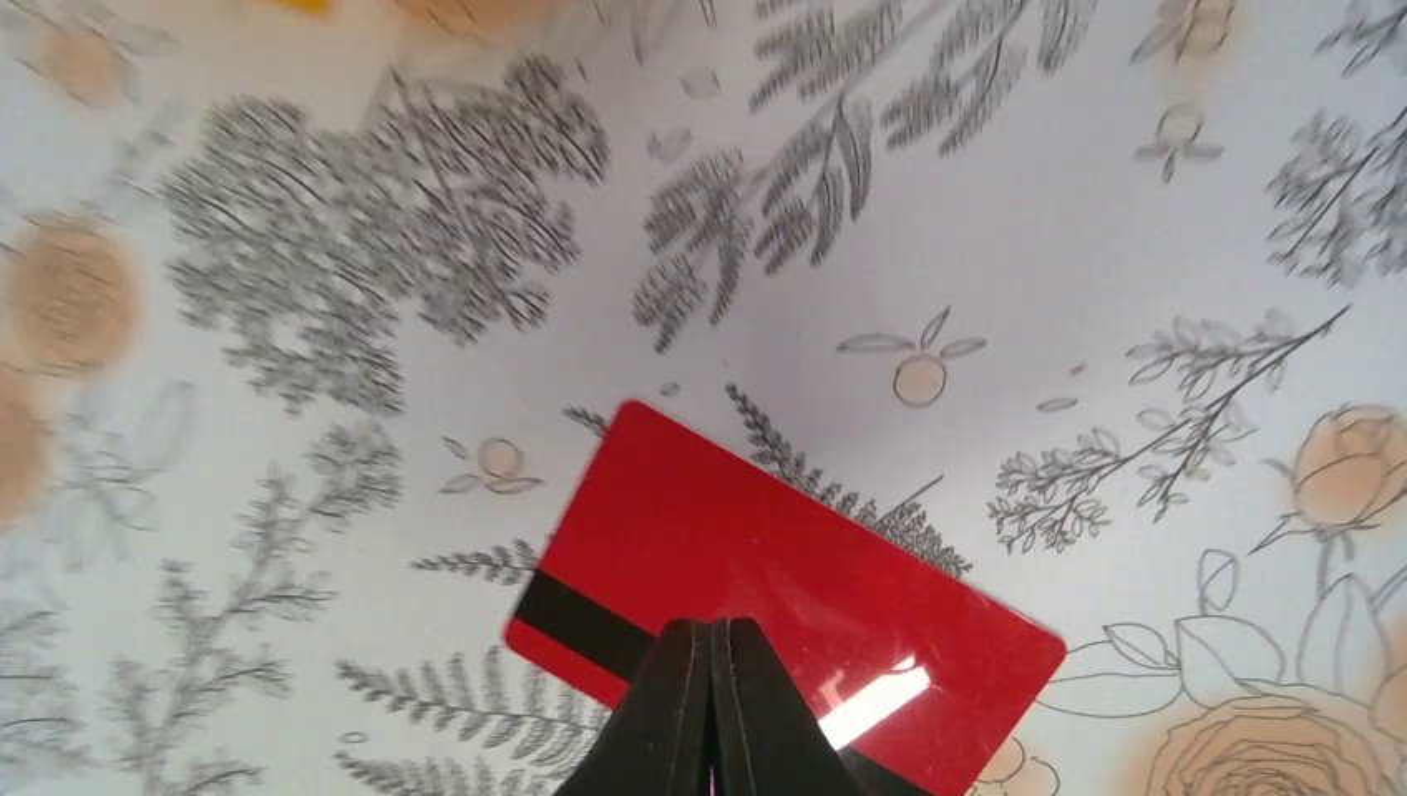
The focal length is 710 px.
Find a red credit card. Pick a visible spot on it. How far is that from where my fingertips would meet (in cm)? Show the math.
Where the fingertips would meet: pixel (720, 657), depth: about 9.5 cm
Red credit card: pixel (780, 574), depth: about 12.2 cm
Forward = object depth - fingertip depth = 12.2 - 9.5 = 2.7 cm
Right of the fingertips: about 1.1 cm
Down from the fingertips: about -0.5 cm
Straight-line distance = sqrt(forward^2 + right^2 + down^2) = sqrt(2.7^2 + 1.1^2 + (-0.5)^2) = 3.0 cm
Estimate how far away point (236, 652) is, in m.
0.140
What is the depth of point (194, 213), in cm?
12.7
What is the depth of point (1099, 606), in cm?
11.5
